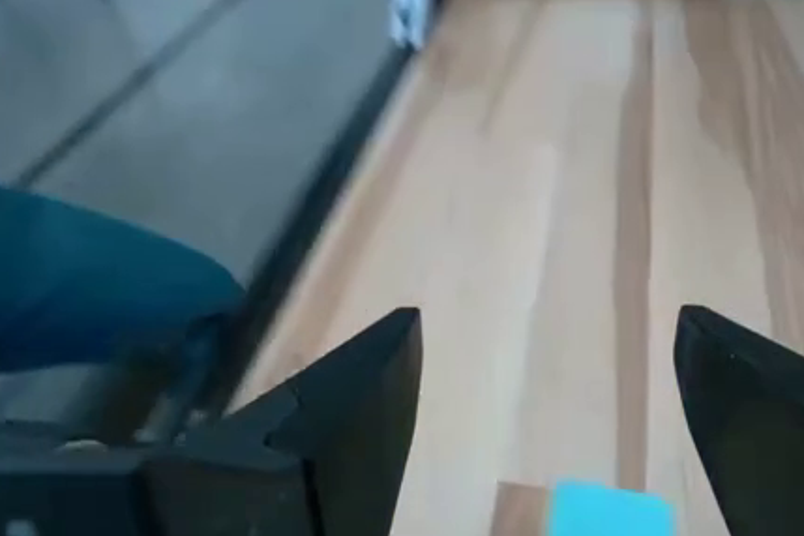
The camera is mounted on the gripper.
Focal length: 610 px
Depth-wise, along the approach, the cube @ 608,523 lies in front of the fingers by 0.011 m.
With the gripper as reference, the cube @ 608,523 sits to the right.
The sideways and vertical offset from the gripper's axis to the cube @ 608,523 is 0.016 m right and 0.056 m down.
